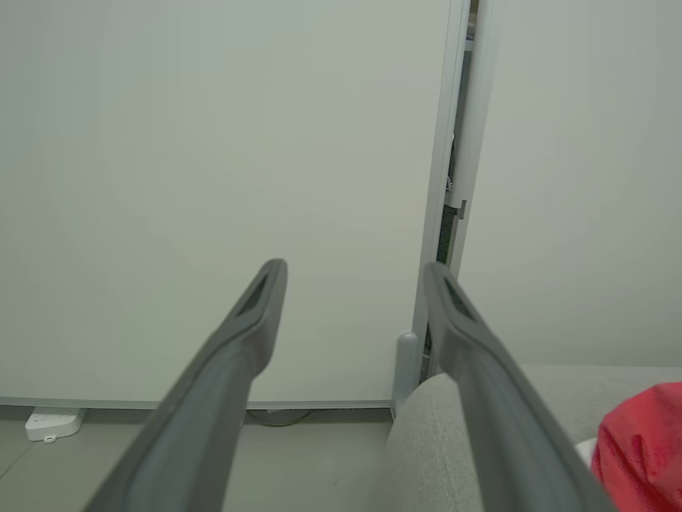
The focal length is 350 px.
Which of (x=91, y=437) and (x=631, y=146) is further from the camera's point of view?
(x=91, y=437)

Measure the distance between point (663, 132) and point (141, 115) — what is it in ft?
2.79

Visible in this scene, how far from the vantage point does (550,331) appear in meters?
0.68

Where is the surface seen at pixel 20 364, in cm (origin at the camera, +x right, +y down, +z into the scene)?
(-60.7, 20.5, 65.9)

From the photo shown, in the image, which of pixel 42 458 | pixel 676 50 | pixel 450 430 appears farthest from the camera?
pixel 42 458

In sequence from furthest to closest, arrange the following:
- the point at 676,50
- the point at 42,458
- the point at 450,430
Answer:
the point at 42,458
the point at 676,50
the point at 450,430

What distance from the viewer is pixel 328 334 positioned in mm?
660

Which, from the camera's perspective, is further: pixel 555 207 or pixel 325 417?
pixel 325 417

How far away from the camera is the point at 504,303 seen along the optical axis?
65.7 centimetres

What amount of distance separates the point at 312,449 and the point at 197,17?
2.511ft

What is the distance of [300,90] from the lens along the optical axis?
1.696 feet

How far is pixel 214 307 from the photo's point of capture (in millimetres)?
631

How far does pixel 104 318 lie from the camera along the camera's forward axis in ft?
2.08

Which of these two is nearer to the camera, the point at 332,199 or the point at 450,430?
the point at 450,430

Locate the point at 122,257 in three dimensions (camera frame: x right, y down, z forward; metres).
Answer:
(-0.368, 0.003, 0.596)

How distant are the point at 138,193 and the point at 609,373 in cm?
70.7

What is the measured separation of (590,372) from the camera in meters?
0.40

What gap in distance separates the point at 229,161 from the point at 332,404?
0.51 metres

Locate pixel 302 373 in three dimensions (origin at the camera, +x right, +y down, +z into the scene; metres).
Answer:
(-0.075, 0.232, 0.687)

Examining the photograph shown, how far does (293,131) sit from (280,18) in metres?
0.15

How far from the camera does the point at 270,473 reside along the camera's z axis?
25.42 inches

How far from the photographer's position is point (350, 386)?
70.3 centimetres

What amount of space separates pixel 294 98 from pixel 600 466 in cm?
54.8
